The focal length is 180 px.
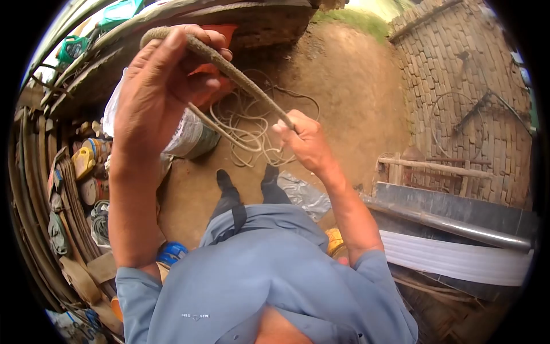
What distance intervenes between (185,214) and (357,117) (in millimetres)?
1697

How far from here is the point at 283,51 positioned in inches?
44.86

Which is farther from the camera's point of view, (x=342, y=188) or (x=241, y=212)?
(x=241, y=212)

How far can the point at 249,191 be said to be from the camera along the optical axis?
1.359 metres

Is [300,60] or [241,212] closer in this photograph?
[241,212]

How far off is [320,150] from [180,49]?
26.6cm

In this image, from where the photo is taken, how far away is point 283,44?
43.78 inches

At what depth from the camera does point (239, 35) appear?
887mm

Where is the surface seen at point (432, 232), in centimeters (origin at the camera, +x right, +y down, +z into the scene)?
(130.5, 49.5, 97.0)

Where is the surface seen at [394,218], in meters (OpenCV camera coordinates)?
(1.069, 0.413, 1.292)

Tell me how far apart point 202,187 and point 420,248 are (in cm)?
186.4

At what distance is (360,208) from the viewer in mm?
327

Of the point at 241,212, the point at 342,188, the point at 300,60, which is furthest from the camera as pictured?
the point at 300,60

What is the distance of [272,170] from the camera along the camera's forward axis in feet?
4.505

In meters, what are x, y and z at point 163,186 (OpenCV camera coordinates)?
(-0.897, 0.106, 1.189)

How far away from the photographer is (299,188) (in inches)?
58.09

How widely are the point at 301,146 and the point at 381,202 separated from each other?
4.594 ft

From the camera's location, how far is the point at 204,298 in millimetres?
182

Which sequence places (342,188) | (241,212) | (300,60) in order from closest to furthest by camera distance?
(342,188)
(241,212)
(300,60)

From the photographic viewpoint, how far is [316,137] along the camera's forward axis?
30.2 centimetres

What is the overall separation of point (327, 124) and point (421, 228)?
1260 mm

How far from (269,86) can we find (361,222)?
1139mm
